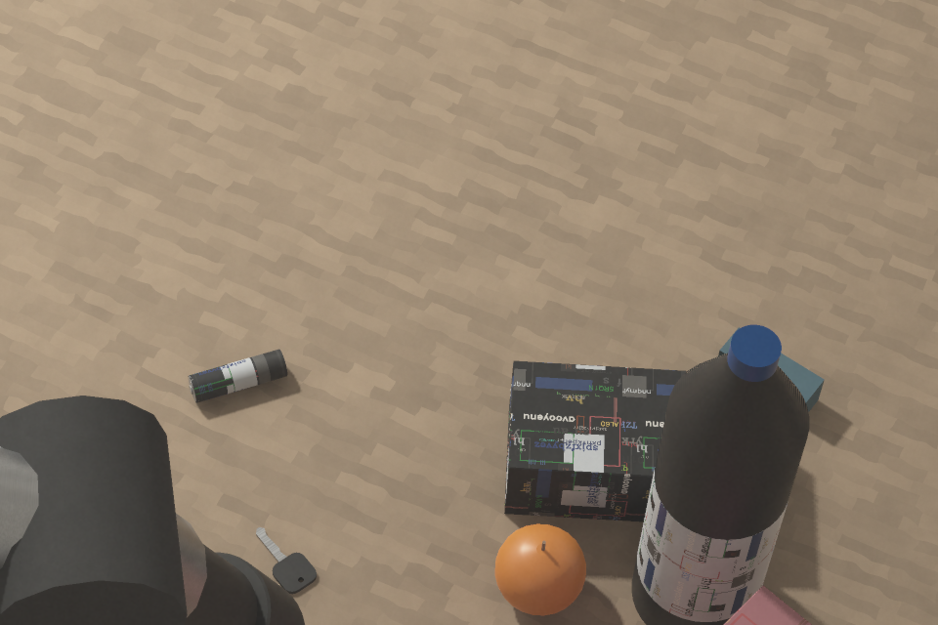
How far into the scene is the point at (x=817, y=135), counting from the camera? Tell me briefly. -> From the lens, the point at (x=817, y=135) is about 1.84 m away.
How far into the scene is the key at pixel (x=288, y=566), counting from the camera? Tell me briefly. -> From the lens, the key at pixel (x=288, y=566) is about 1.60 m away.
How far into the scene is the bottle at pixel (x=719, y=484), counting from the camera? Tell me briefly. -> From the lens, the bottle at pixel (x=719, y=484) is about 1.40 m away.
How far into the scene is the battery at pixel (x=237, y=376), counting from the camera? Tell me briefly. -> From the lens, the battery at pixel (x=237, y=376) is about 1.67 m away.
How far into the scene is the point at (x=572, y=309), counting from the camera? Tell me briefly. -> From the lens, the point at (x=572, y=309) is about 1.73 m away.
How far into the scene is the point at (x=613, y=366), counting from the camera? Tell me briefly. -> From the lens, the point at (x=613, y=366) is about 1.63 m away.
